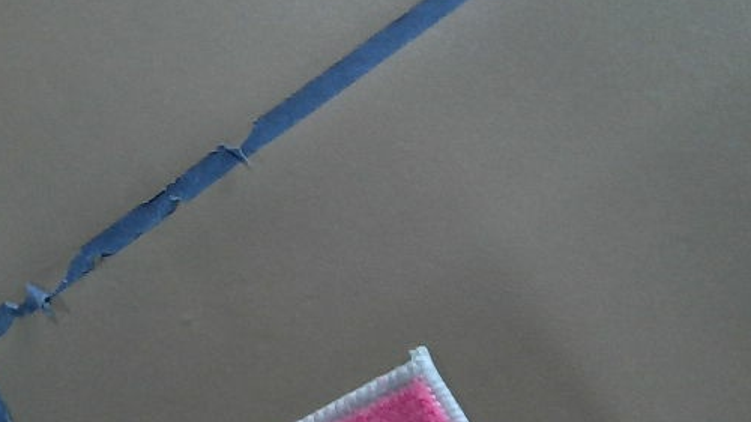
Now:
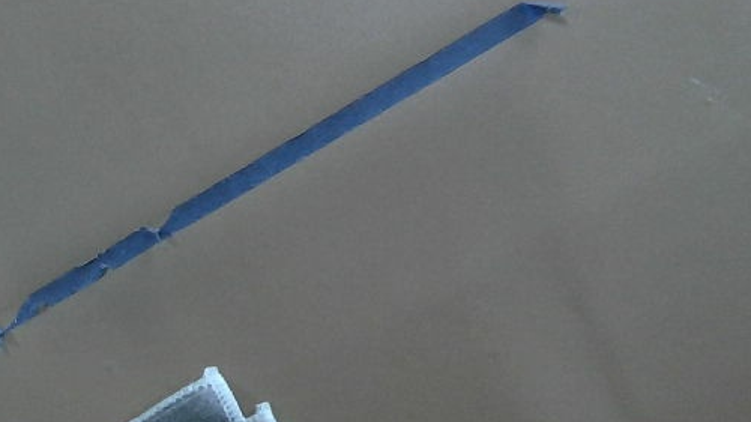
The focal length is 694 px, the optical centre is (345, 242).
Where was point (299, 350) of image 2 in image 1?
[428, 267]
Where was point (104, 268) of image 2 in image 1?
[174, 201]
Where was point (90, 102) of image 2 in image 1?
[149, 16]
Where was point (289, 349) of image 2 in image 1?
[415, 267]
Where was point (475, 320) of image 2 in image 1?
[647, 200]
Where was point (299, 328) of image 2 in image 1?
[425, 239]
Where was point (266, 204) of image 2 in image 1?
[369, 100]
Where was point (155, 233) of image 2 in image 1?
[236, 151]
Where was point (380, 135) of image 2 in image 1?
[500, 4]
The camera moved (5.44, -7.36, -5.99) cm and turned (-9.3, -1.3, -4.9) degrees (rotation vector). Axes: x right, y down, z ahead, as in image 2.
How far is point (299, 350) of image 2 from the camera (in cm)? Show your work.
Same point in image 1: (428, 267)
Lens distortion: small
With the camera's turn undone = (428, 267) rotated by (9.3, 1.3, 4.9) degrees = (447, 162)
Shift in y = 162 - 350 = -188 px
Pixels from centre = 162 - 242 = -80 px
Depth = (focal length * move down - pixels from centre * move ahead) / shift = (694 * (-7.36) - (-80) * (-5.99)) / (-188) = (-5107.84 - 479.2) / (-188) = -5587.04 / (-188) = 29.7 cm
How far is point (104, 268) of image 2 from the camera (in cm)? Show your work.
Same point in image 1: (174, 201)
Lens distortion: small
With the camera's turn undone = (174, 201) rotated by (9.3, 1.3, 4.9) degrees = (196, 72)
Shift in y = 72 - 268 = -196 px
Pixels from centre = 72 - 242 = -170 px
Depth = (focal length * move down - pixels from centre * move ahead) / shift = (694 * (-7.36) - (-170) * (-5.99)) / (-196) = (-5107.84 - 1018.3) / (-196) = -6126.14 / (-196) = 31.3 cm
